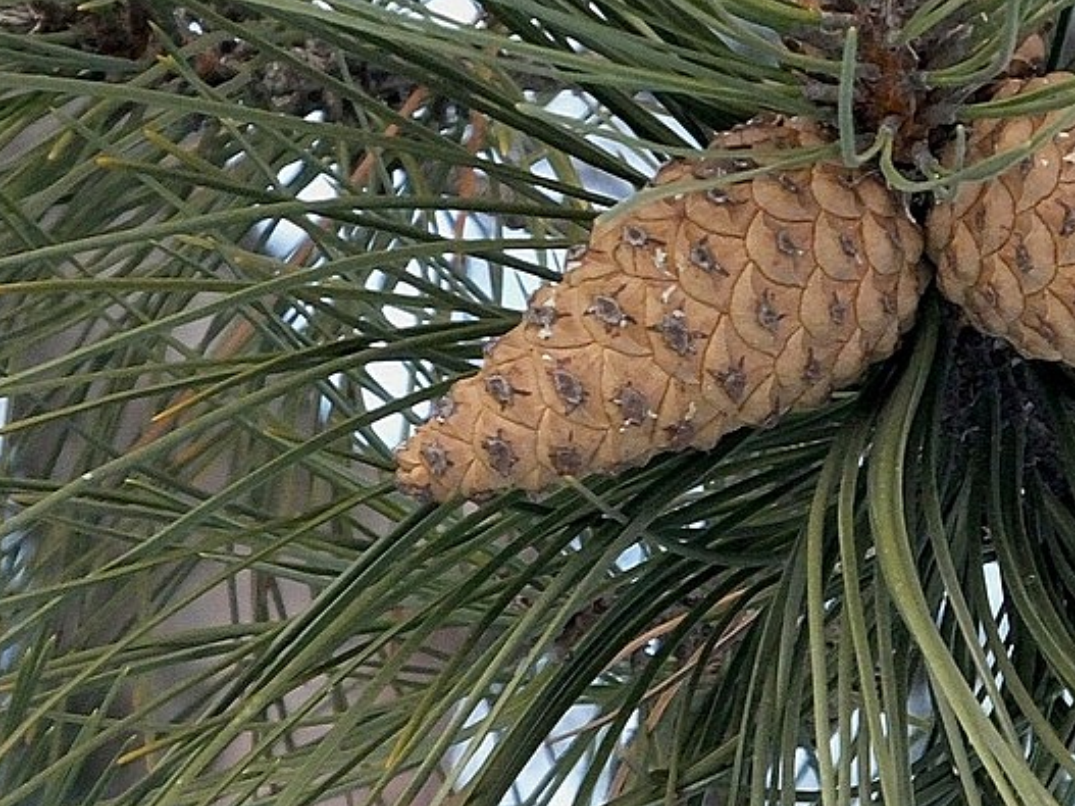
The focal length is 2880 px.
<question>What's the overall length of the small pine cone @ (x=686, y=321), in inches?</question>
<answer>approx. 2.8in</answer>
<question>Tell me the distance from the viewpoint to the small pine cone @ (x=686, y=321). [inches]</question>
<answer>approx. 13.7in</answer>
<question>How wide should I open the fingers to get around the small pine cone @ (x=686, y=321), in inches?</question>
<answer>approx. 1.2in</answer>
